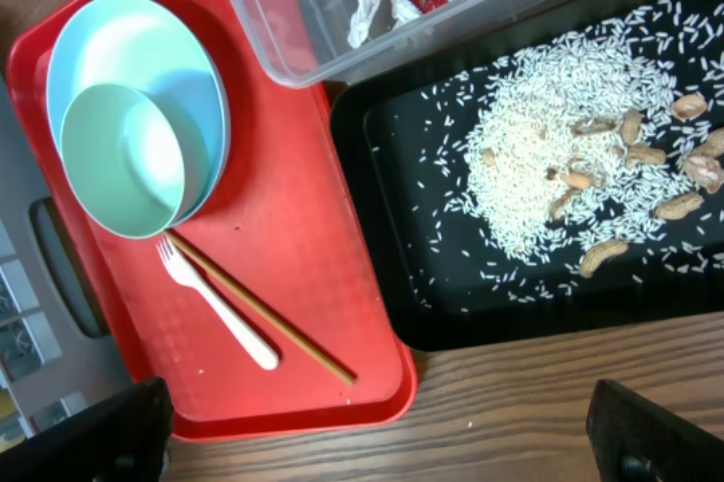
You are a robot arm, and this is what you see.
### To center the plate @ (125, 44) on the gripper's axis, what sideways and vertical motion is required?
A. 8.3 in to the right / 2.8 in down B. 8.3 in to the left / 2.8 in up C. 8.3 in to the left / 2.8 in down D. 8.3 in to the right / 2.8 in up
B.

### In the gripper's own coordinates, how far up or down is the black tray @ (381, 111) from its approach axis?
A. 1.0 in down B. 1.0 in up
B.

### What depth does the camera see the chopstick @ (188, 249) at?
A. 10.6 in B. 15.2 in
B.

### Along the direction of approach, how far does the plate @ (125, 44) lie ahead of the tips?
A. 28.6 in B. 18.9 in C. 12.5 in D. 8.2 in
C.

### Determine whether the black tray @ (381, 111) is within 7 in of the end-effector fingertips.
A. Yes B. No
B.

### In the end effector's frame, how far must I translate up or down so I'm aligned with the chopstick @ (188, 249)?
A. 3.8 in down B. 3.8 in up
A.

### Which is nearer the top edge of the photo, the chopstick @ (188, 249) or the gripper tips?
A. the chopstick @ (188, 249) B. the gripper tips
A.

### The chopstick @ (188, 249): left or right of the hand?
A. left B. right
A.

